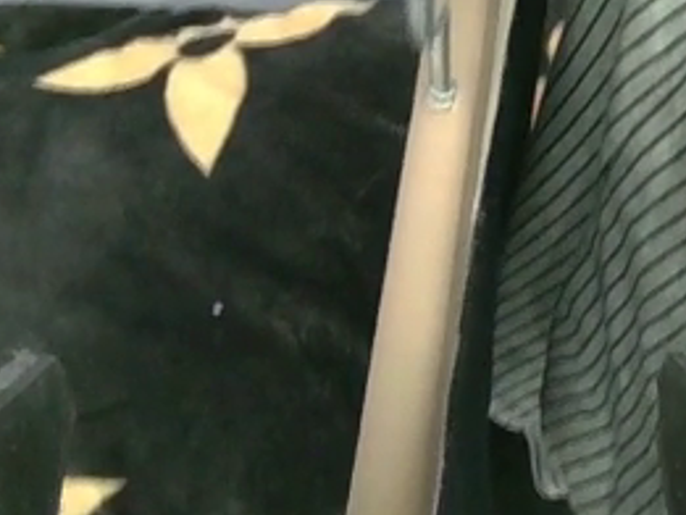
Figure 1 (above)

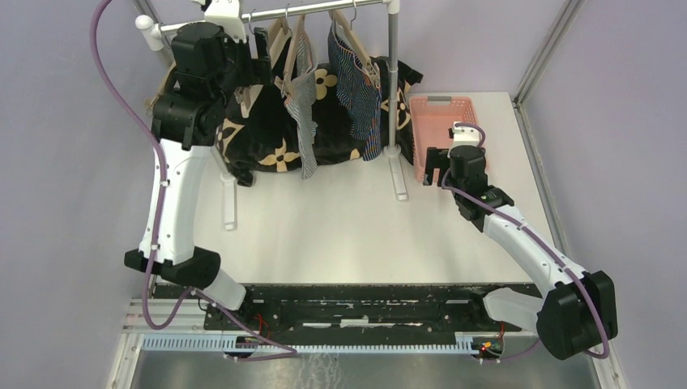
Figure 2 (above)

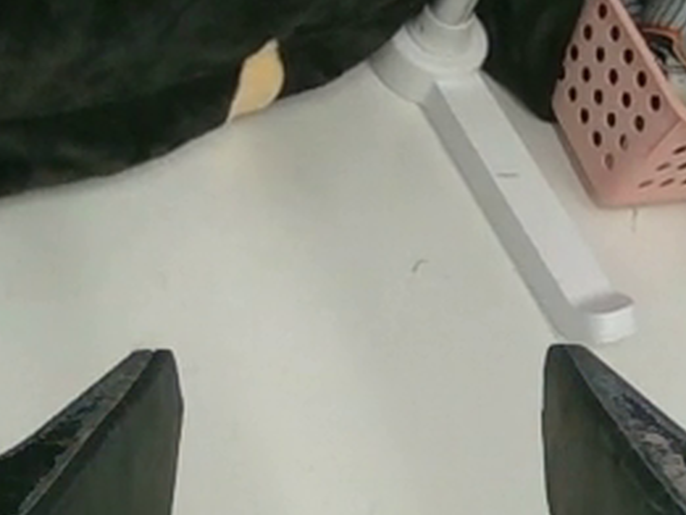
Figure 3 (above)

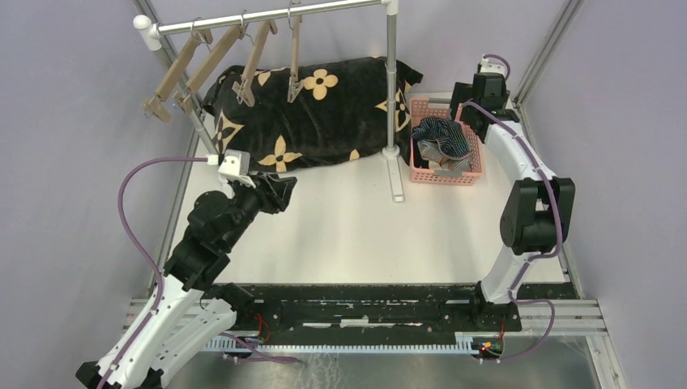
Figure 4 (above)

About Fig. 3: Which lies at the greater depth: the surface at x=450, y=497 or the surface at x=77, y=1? The surface at x=450, y=497.
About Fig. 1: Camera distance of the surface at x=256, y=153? 49 cm.
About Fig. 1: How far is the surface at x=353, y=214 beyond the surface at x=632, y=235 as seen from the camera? 17 cm.
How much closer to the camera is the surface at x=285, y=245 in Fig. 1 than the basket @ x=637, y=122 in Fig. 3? 8 cm.
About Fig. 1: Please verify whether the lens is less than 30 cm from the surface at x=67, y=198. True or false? False.
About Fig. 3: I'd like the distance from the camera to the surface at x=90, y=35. 43 cm.
